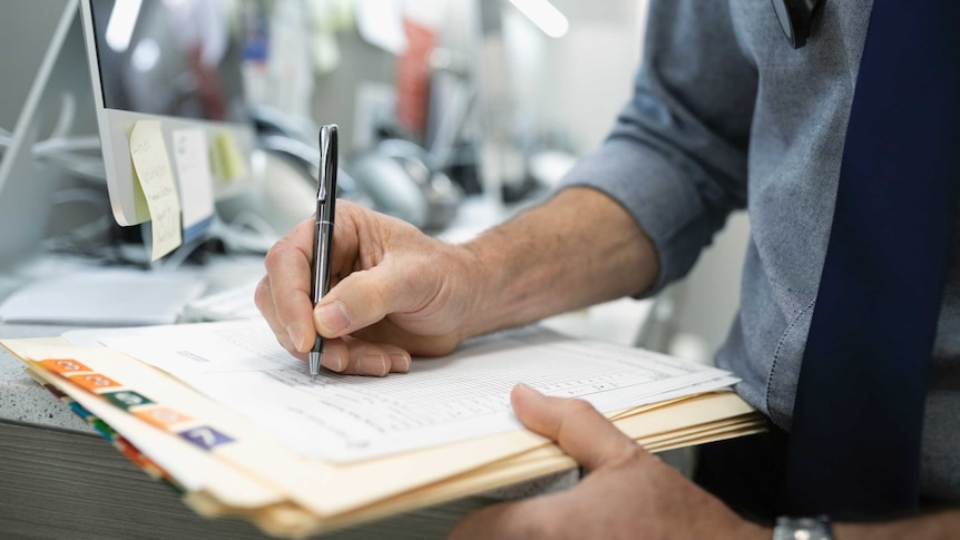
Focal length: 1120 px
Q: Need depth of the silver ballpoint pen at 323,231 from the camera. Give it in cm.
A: 54.9 cm
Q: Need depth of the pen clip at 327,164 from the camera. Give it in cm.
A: 55.2 cm
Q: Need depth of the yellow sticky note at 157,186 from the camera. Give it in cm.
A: 63.9 cm
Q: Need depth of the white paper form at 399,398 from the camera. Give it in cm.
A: 50.9 cm
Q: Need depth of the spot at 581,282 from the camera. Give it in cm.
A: 68.9 cm
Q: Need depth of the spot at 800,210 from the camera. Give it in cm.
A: 57.0 cm
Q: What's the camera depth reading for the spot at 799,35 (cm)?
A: 57.1 cm
